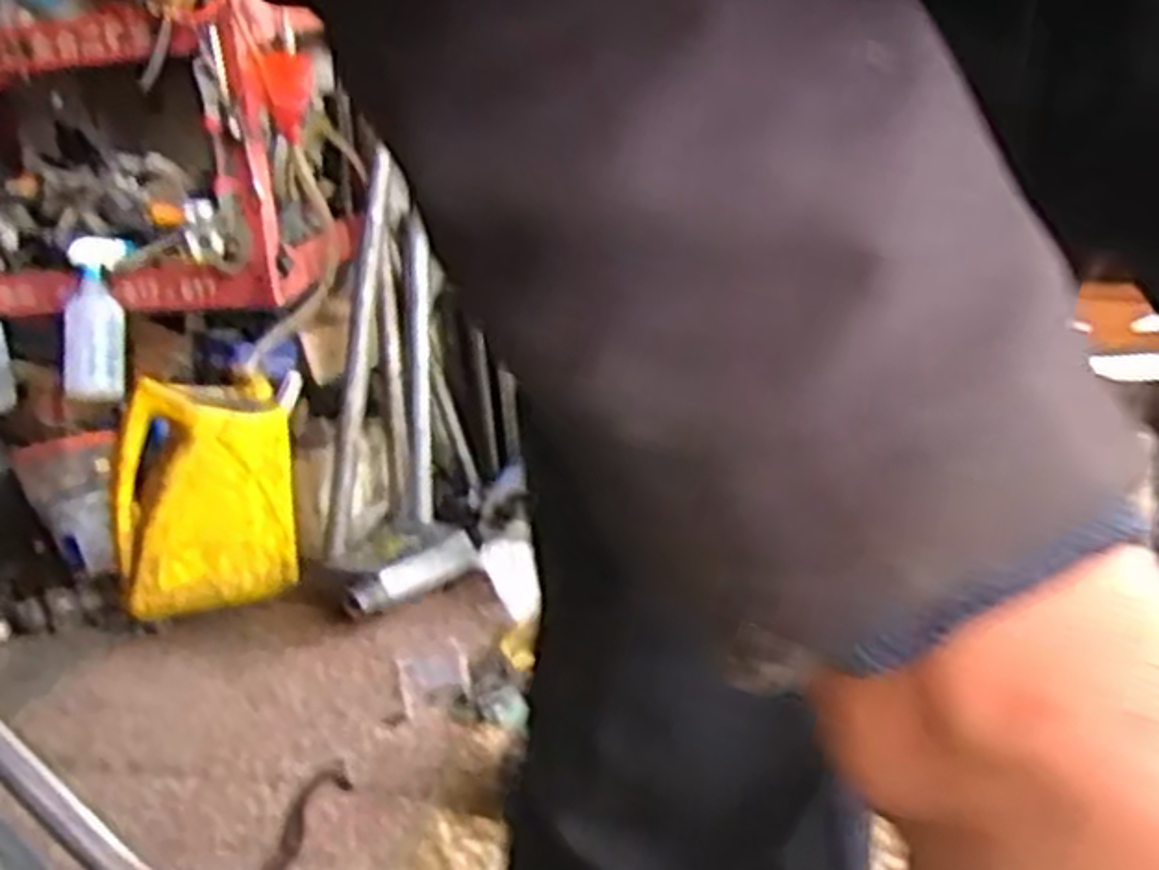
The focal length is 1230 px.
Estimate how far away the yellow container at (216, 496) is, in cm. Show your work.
Edge pixels: (147, 376), (147, 620)
Real size ~ 32.0 cm
Apparent size = 620 - 376 = 244 px
Distance from the camera = focal length * real size / apparent size = 1230 * 32.0 / 244 = 161.3 cm
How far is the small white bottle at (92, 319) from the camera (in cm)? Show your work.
Edge pixels: (98, 236), (92, 402)
Real size ~ 23.1 cm
Apparent size = sqrt((98 - 92)**2 + (402 - 236)**2) = 166 px
Distance from the camera = focal length * real size / apparent size = 1230 * 23.1 / 166 = 171.2 cm
